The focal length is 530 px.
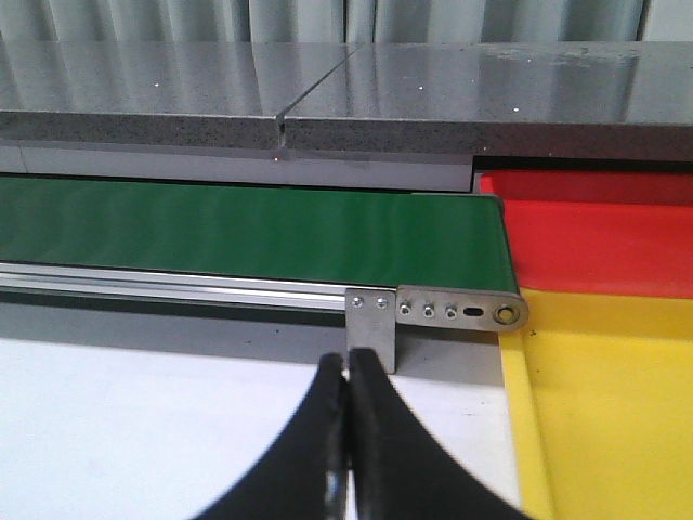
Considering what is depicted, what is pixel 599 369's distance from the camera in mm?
364

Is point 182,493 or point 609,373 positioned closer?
point 182,493

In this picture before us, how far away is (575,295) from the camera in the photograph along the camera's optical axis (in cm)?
39.3

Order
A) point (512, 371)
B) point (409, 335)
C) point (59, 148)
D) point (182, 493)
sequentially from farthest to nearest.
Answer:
point (59, 148) > point (409, 335) > point (512, 371) > point (182, 493)

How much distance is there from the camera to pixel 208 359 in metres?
0.39

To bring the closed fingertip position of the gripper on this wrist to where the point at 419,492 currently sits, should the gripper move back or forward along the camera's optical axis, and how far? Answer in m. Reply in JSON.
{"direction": "back", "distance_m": 0.051}

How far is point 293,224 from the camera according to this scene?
42.3 cm

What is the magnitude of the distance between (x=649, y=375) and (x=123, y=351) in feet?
1.22

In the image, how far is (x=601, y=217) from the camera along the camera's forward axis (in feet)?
1.88

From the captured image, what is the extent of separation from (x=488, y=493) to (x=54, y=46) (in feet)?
4.64

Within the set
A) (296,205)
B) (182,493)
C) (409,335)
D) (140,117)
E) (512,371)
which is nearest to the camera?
(182,493)

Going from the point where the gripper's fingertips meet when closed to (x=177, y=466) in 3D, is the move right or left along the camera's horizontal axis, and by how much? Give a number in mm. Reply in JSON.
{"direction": "left", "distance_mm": 99}

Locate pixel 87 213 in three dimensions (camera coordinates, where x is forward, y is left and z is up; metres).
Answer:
(0.452, 0.215, 0.028)

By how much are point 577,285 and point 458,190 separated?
10.33 inches

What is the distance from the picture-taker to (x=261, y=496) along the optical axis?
0.07 m

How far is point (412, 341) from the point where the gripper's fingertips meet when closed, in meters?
0.29

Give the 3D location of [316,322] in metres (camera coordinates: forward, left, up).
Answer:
(0.425, 0.021, -0.060)

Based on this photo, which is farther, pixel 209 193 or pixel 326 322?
pixel 209 193

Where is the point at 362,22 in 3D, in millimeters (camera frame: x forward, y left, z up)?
(1180, -42, 495)

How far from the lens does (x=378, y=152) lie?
0.62 m

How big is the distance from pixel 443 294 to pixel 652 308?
0.17 meters

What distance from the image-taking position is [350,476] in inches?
4.12

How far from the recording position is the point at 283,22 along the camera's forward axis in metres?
1.25

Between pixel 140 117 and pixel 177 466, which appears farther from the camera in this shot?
pixel 140 117

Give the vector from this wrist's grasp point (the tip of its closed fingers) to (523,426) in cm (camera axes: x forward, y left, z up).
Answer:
(18.0, -9.7, -6.7)

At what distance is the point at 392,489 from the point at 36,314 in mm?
465

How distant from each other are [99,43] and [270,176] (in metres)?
0.83
